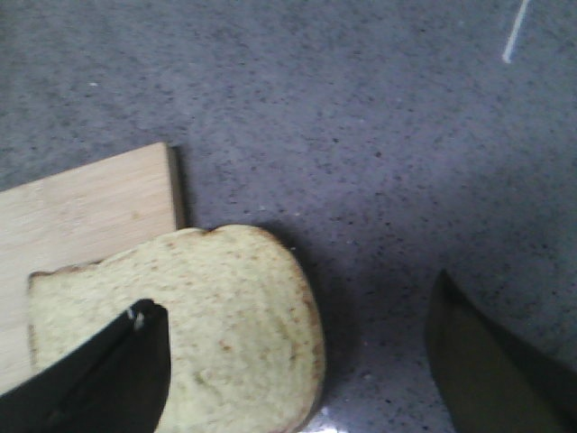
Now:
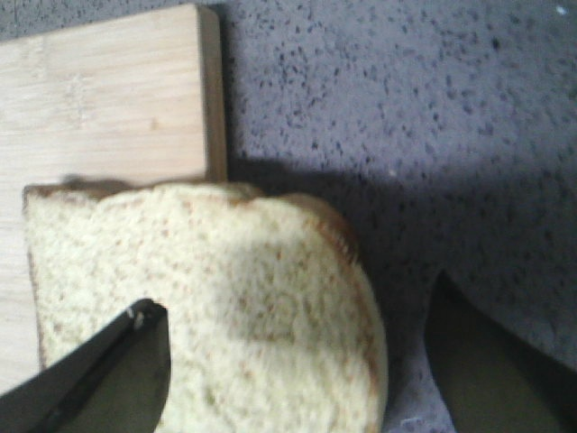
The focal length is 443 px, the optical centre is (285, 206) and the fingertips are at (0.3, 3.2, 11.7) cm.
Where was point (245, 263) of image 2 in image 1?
[215, 269]
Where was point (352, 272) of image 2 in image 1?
[286, 252]
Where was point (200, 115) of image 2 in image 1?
[170, 202]
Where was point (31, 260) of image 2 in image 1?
[31, 330]
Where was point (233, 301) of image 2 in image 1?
[209, 298]
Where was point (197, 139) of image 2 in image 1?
[168, 216]
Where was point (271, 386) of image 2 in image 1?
[245, 349]
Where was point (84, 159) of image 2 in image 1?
[75, 253]
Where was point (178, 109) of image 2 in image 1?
[154, 201]
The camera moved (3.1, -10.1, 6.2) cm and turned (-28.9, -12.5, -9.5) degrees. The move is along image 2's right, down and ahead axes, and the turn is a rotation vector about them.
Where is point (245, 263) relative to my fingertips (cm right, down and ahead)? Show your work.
Same point in image 1: (215, 269)
Lens distortion: small
With the camera's turn undone = (215, 269) rotated by (28.9, 12.5, 9.5) degrees = (322, 33)
Parallax in y = 33 − 263 = -230 px
Pixels from centre = 33 − 206 = -173 px
Depth = (focal length × move down − pixels from centre × move ahead) / parallax = (443 × (-10.1) − (-173) × 6.2) / (-230) = (-4474.3 − (-1072.6)) / (-230) = -3401.7 / (-230) = 14.8 cm
Right of the camera = (x − centre x) × depth / focal length = (245 − 285) × 14.8 / 443 = -1.3 cm
Down from the camera = (y − centre y) × depth / focal length = (263 − 206) × 14.8 / 443 = 1.9 cm
Offset = (right, down, depth) − fingertips = (-1.3, 1.9, 14.8) − (0.3, 3.2, 11.7) = (-1.6, -1.3, 3.1) cm
Between the fingers? no
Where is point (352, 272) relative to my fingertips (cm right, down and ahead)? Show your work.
Same point in image 1: (286, 252)
Lens distortion: small
With the camera's turn undone = (286, 252) rotated by (28.9, 12.5, 9.5) degrees = (402, 25)
Parallax in y = 25 − 272 = -247 px
Pixels from centre = 25 − 206 = -181 px
Depth = (focal length × move down − pixels from centre × move ahead) / parallax = (443 × (-10.1) − (-181) × 6.2) / (-247) = (-4474.3 − (-1122.2)) / (-247) = -3352.1 / (-247) = 13.6 cm
Right of the camera = (x − centre x) × depth / focal length = (352 − 285) × 13.6 / 443 = 2.1 cm
Down from the camera = (y − centre y) × depth / focal length = (272 − 206) × 13.6 / 443 = 2.0 cm
Offset = (right, down, depth) − fingertips = (2.1, 2.0, 13.6) − (0.3, 3.2, 11.7) = (1.8, -1.2, 1.9) cm
Between the fingers? no
